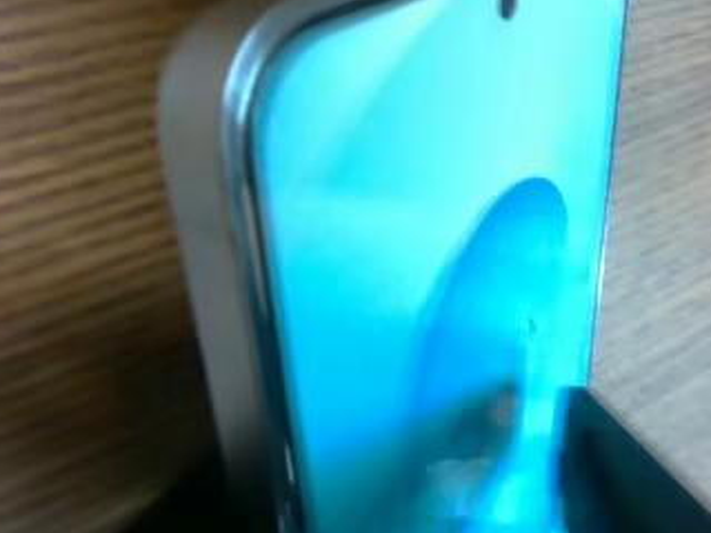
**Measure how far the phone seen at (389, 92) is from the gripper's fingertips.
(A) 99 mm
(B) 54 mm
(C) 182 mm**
B

